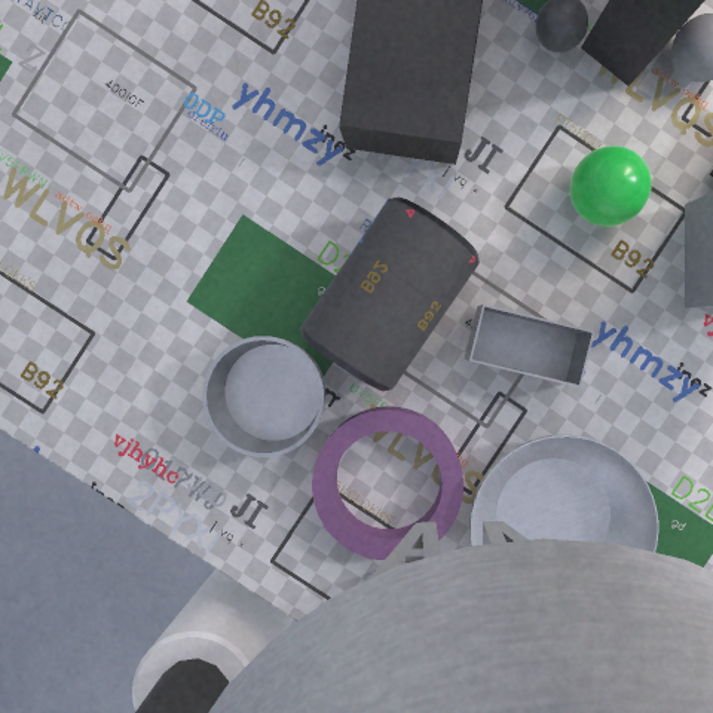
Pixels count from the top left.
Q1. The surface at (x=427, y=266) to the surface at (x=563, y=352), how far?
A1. approximately 135 mm

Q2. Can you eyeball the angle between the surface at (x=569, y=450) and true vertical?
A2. approximately 50°

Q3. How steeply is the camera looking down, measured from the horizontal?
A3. approximately 85°

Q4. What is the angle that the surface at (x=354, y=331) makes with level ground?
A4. approximately 5°

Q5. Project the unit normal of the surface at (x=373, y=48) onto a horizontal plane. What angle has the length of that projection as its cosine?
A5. approximately 90°

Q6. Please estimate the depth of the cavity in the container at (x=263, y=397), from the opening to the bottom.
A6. approximately 32 mm

